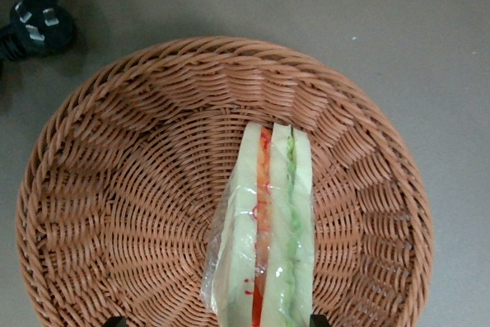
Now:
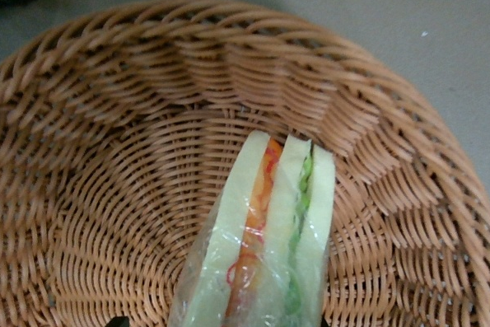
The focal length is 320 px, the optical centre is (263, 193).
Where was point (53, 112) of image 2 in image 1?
[102, 126]
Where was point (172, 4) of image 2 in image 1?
[184, 43]
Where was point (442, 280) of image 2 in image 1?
[388, 204]
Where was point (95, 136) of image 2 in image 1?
[130, 140]
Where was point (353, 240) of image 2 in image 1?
[327, 190]
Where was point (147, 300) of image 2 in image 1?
[182, 258]
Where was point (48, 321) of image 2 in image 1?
[107, 288]
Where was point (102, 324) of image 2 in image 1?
[150, 283]
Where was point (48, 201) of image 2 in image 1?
[98, 194]
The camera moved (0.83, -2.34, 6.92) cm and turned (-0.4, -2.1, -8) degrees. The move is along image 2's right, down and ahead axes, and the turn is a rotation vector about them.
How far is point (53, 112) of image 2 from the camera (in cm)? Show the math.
In image 1: (102, 126)
Lens distortion: small
Without the rotation = (102, 126) rotated by (0.4, 2.1, 8) degrees = (127, 104)
Shift in x = 127 - 53 = 74 px
Pixels from centre = 127 - 263 = -136 px
Depth = (focal length × move right - pixels from centre × move ahead) / shift = (320 × 0.83 - (-136) × 6.92) / 74 = (265.6 - (-941.12)) / 74 = 1206.72 / 74 = 16.3 cm
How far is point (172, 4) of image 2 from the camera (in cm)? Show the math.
In image 1: (184, 43)
Lens distortion: small
Without the rotation = (184, 43) rotated by (0.4, 2.1, 8) degrees = (218, 33)
Shift in x = 218 - 172 = 46 px
Pixels from centre = 218 - 263 = -45 px
Depth = (focal length × move right - pixels from centre × move ahead) / shift = (320 × 0.83 - (-45) × 6.92) / 46 = (265.6 - (-311.4)) / 46 = 577 / 46 = 12.5 cm
